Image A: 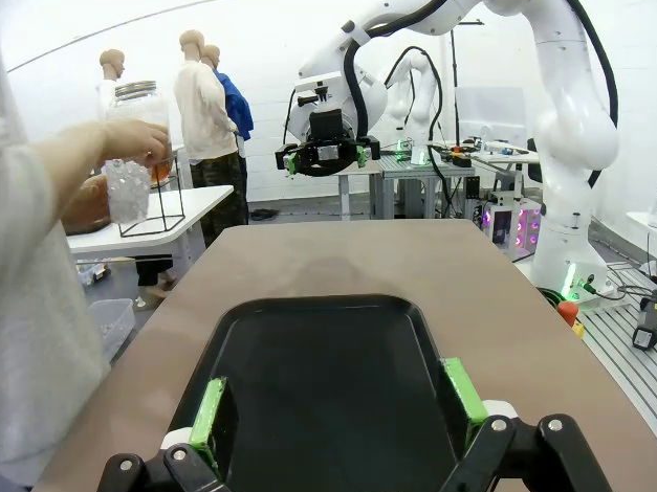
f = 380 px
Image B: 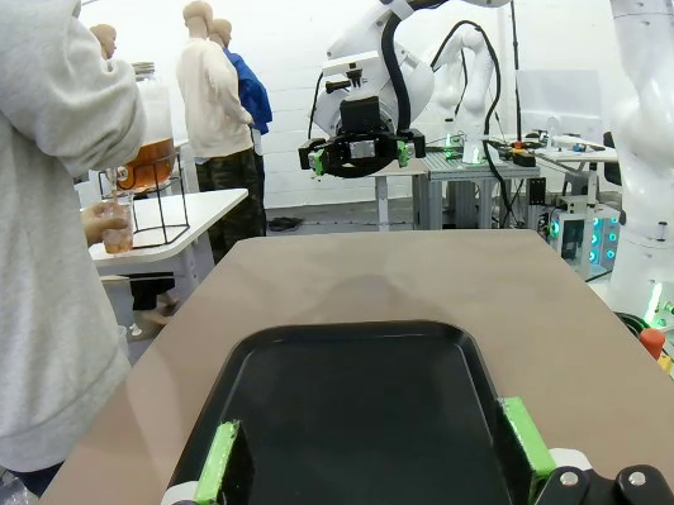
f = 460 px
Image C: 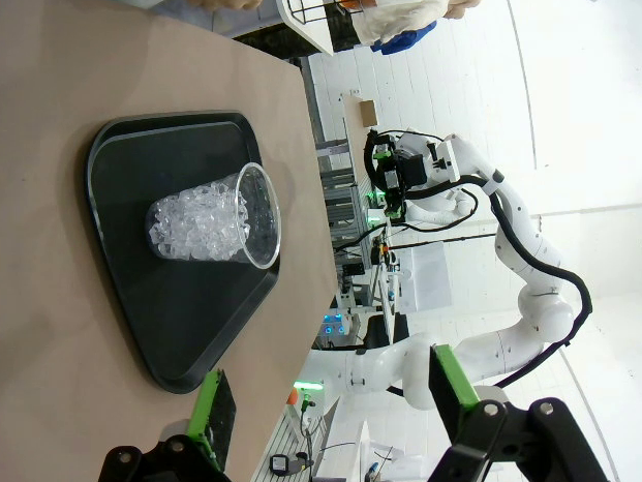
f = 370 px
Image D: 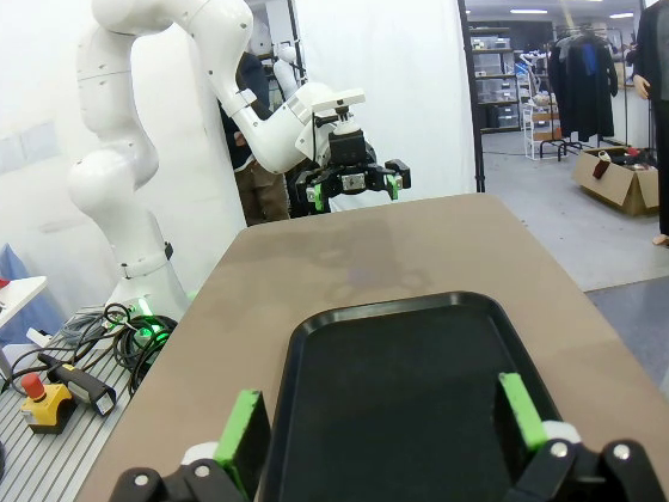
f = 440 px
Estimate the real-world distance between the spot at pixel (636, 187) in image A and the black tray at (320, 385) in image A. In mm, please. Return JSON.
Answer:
{"estimate_mm": 3301}
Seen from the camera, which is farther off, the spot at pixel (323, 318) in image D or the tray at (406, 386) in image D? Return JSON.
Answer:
{"estimate": "spot at pixel (323, 318) in image D"}
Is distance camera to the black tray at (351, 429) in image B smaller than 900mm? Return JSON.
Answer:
{"estimate": true}
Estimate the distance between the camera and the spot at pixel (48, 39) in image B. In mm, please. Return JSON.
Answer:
{"estimate_mm": 343}
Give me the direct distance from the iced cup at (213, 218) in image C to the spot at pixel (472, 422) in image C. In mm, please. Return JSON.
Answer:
{"estimate_mm": 254}
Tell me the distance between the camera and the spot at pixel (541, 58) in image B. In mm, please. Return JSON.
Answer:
{"estimate_mm": 3582}
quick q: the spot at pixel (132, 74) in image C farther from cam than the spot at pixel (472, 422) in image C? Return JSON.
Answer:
{"estimate": true}
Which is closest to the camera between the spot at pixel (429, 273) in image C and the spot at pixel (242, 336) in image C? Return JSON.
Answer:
{"estimate": "spot at pixel (242, 336) in image C"}
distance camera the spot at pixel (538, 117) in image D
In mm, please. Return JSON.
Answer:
{"estimate_mm": 4268}
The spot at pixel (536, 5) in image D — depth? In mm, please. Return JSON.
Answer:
{"estimate_mm": 4722}
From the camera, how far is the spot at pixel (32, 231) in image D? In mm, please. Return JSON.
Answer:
{"estimate_mm": 2001}
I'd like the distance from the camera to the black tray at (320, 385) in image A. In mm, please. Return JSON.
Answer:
{"estimate_mm": 376}
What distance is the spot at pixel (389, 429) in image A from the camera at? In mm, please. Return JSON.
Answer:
{"estimate_mm": 314}
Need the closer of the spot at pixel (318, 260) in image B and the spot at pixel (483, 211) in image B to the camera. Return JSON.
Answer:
{"estimate": "spot at pixel (318, 260) in image B"}
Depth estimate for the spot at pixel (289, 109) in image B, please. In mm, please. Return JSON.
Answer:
{"estimate_mm": 4070}
